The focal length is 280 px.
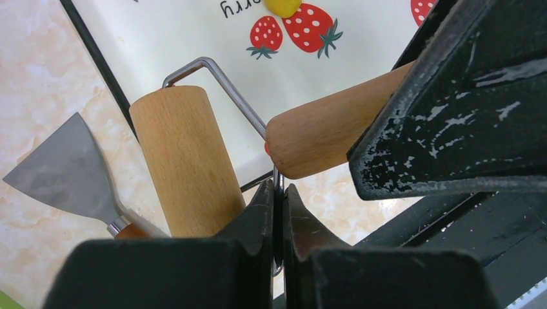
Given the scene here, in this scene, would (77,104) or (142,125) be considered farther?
(77,104)

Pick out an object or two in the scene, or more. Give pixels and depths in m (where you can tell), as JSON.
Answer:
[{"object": "tray", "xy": [194, 33], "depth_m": 0.267}, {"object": "metal scraper", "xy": [60, 170], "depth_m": 0.257}, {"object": "roller", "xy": [188, 161], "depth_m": 0.126}, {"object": "dough", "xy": [282, 7]}]

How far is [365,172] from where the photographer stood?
7.0cm

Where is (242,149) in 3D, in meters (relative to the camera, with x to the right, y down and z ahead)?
(-0.035, -0.005, 0.275)

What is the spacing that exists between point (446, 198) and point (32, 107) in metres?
0.427

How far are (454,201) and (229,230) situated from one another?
31.0 centimetres

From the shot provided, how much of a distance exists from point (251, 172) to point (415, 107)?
225 millimetres

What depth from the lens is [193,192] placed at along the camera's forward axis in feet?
0.410

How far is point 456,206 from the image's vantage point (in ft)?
1.011

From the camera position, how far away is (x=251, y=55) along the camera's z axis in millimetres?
273

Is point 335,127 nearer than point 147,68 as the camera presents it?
Yes

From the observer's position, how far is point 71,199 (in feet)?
0.841

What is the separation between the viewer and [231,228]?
3.36 inches

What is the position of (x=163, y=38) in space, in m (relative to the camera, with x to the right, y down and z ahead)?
(-0.109, -0.111, 0.264)

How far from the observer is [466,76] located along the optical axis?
5.4cm

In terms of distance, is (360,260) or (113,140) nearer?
(360,260)

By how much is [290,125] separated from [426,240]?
272 millimetres

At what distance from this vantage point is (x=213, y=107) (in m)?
0.271
